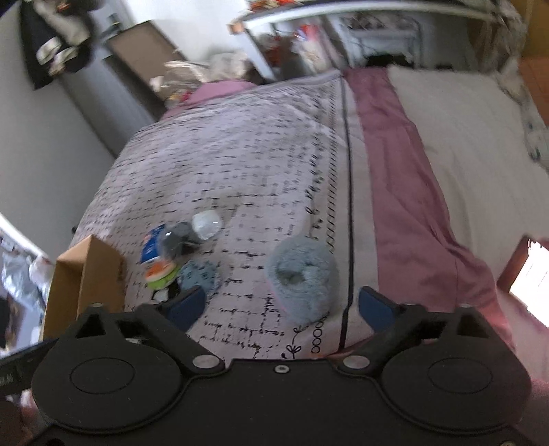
Could you tell me whether the grey plush @ <302, 274> would fit into a gap 4 inches wide?
[1] No [2] Yes
Answer: 2
Depth estimate for the grey plush @ <302, 274>, please.
[1] 10.0 inches [2] 4.9 inches
Answer: 1
